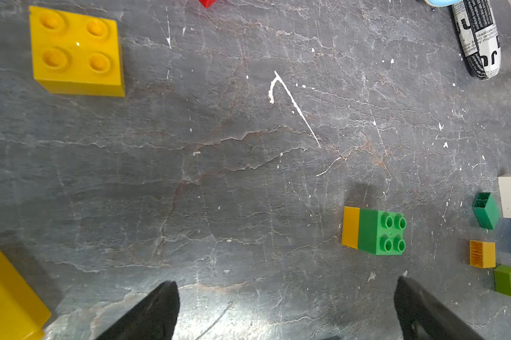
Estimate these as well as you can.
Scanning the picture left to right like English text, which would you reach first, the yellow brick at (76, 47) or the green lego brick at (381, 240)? the yellow brick
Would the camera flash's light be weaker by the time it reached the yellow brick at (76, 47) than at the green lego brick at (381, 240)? no
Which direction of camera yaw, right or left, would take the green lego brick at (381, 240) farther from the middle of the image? left
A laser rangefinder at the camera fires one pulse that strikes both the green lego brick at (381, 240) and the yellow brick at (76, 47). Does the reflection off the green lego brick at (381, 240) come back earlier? no
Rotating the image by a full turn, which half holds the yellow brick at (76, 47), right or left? left
